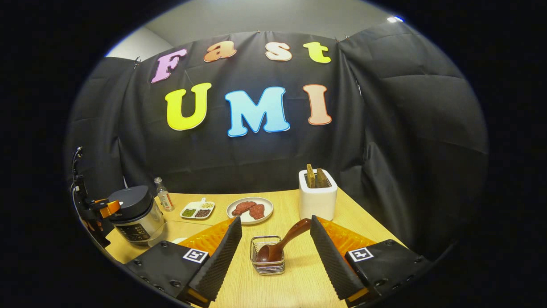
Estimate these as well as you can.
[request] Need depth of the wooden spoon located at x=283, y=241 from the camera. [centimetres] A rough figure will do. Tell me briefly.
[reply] Looks like 23 cm.
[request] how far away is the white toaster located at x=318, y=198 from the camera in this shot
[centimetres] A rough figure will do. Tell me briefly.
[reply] The camera is 42 cm from the white toaster located at x=318, y=198.
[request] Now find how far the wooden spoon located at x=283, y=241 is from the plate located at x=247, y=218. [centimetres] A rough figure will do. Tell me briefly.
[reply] Close to 33 cm.
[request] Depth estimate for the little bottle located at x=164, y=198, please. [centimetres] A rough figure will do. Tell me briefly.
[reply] About 51 cm from the camera.
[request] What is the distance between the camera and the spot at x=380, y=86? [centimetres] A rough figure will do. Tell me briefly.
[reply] Estimated at 61 cm.
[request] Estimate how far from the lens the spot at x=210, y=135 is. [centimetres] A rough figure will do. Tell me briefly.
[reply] The spot at x=210, y=135 sits about 79 cm away.
